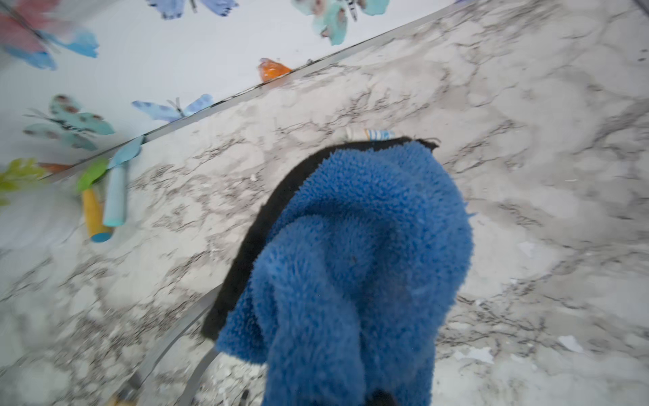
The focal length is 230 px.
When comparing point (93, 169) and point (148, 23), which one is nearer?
point (148, 23)

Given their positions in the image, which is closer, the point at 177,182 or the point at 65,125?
the point at 177,182

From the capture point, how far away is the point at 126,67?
0.359 m

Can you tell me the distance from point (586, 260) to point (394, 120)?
0.770ft

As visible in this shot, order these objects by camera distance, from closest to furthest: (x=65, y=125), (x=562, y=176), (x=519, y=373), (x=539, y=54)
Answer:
1. (x=519, y=373)
2. (x=562, y=176)
3. (x=539, y=54)
4. (x=65, y=125)

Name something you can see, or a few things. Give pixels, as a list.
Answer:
- blue rag (351,263)

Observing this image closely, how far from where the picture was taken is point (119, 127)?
1.478 ft

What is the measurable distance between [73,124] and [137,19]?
26.8cm

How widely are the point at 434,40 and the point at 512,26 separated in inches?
3.71

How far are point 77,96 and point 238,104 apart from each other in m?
0.269

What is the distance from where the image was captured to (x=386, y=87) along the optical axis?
0.325 meters

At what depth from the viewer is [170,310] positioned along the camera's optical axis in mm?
316

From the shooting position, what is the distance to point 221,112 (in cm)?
40.5

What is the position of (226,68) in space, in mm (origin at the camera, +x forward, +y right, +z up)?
(387, -170, 211)

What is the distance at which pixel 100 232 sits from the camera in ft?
1.216

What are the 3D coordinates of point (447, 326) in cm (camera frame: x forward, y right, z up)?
(22.5, 12.1, -11.6)

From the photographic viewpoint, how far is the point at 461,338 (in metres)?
0.220

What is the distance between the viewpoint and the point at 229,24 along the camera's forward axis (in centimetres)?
33.2
